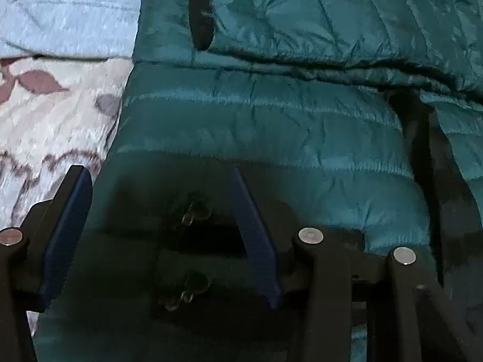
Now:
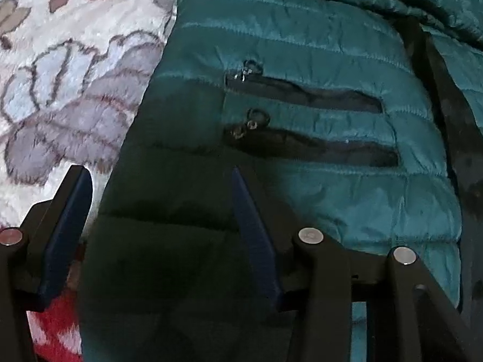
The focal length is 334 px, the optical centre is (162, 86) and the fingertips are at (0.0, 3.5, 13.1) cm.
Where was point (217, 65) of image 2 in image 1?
[154, 211]
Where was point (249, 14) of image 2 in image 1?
[202, 127]
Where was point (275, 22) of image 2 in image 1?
[235, 135]
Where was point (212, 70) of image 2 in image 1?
[147, 220]
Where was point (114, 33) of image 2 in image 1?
[48, 149]
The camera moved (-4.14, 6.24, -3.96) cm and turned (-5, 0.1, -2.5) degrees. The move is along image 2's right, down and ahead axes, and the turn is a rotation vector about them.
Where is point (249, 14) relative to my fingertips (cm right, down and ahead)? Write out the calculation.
Same point in image 1: (202, 127)
Lens distortion: small
Without the rotation = (202, 127) rotated by (5, -0.1, 2.5) degrees = (200, 99)
Parallax in y = 99 - 14 = 85 px
Pixels from centre = 99 - 86 = 13 px
Depth = (focal length · move down - pixels from centre · move ahead) / parallax = (334 · 6.24 - 13 · (-3.96)) / 85 = (2084.16 - (-51.48)) / 85 = 2135.64 / 85 = 25.1 cm
Right of the camera ≈ 6.8 cm
Down from the camera ≈ -5.7 cm
From the fingertips = (right, down, depth) - fingertips = (6.8, -5.7, 25.1) - (0.0, 3.5, 13.1) = (6.8, -9.2, 12.0) cm
Is that point where the fingertips would close? no
